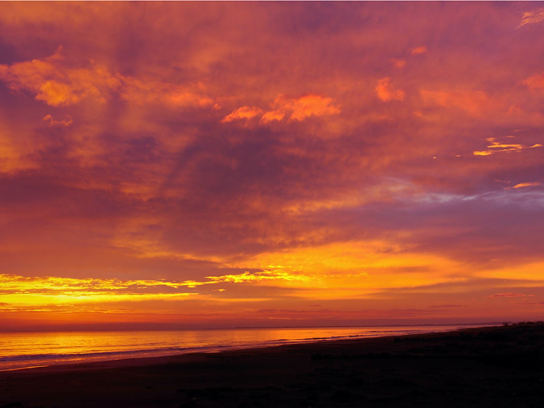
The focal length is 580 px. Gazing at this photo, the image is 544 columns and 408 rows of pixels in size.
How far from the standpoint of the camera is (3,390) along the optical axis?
20.5 meters

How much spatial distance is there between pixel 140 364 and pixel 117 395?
1657 centimetres

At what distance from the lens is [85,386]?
72.8 feet

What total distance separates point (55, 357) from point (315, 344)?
28502 mm

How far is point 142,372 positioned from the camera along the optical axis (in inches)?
1105

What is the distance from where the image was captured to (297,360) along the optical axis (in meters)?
33.6

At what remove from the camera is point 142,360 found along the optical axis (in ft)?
134

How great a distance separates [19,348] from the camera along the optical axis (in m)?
74.3

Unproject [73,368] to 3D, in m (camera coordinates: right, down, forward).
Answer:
(-11.96, 10.11, 33.05)

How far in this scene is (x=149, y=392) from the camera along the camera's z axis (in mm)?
20024

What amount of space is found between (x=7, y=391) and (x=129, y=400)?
5820 millimetres

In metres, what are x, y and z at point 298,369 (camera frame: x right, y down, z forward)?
(1.03, 7.76, 27.36)

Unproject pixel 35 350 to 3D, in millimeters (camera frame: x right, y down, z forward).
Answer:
(-29584, 18858, 67924)

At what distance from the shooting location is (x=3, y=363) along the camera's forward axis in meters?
41.3

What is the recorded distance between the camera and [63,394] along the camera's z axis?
63.5ft

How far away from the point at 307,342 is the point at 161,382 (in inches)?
2116

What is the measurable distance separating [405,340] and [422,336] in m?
13.7

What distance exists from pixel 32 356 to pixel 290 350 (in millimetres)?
24695
